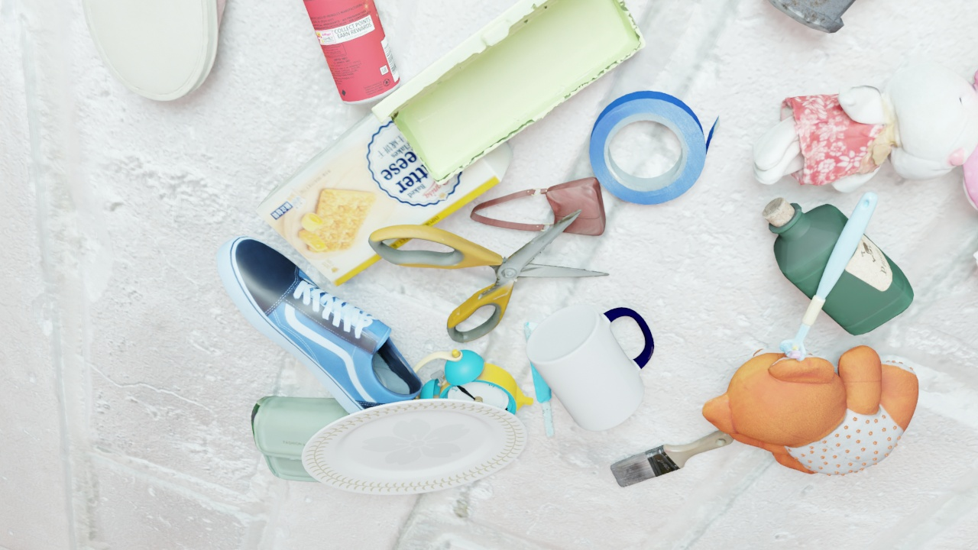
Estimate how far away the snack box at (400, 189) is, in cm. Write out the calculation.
Opposite edges: (317, 271), (507, 144)
Actual size across the view ≈ 19.8 cm
Size in pixels = sqrt((507 - 317)^2 + (271 - 144)^2) = 229 px
Focal length ≈ 700 px
Distance from the camera = focal length * actual size / size in pixels = 700 * 19.8 / 229 = 60.5 cm
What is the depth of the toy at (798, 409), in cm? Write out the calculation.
Opposite edges: (702, 409), (915, 409)
Actual size across the view ≈ 20.0 cm
Size in pixels = 915 - 702 = 213 px
Distance from the camera = focal length * actual size / size in pixels = 700 * 20.0 / 213 = 65.7 cm
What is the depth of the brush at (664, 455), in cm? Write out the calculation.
Opposite edges: (614, 476), (732, 437)
Actual size across the view ≈ 13.8 cm
Size in pixels = sqrt((732 - 614)^2 + (476 - 437)^2) = 124 px
Distance from the camera = focal length * actual size / size in pixels = 700 * 13.8 / 124 = 77.9 cm
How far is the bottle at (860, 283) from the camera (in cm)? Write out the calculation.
Opposite edges: (770, 202), (891, 319)
Actual size across the view ≈ 13.6 cm
Size in pixels = sqrt((891 - 770)^2 + (319 - 202)^2) = 168 px
Distance from the camera = focal length * actual size / size in pixels = 700 * 13.6 / 168 = 56.7 cm
